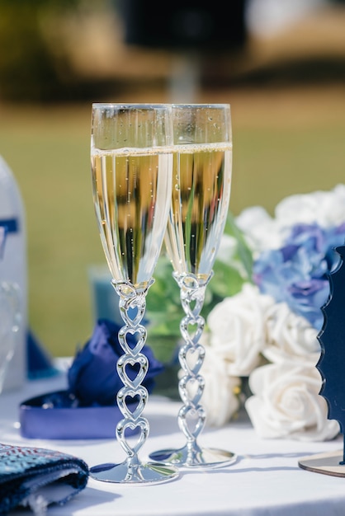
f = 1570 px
Input: what is distance of the sparkling champagne at column 132, row 208 to the camera
(Unit: cm)
Output: 103.8 cm.
Input: closest to cam between point column 152, row 322 and the heart-shaped stem at column 133, row 359?
Output: The heart-shaped stem at column 133, row 359.
Input: Quick check: how far is the glass base at column 134, row 472 from the sparkling champagne at column 132, row 208 (cm)?
Output: 17.8 cm.
Input: quick q: the glass base at column 134, row 472 under 50 cm from the cam? (yes/no)
Output: No.
Input: Please verify whether the lens is less than 200 cm from point column 313, row 417. (yes/no)
Output: Yes.
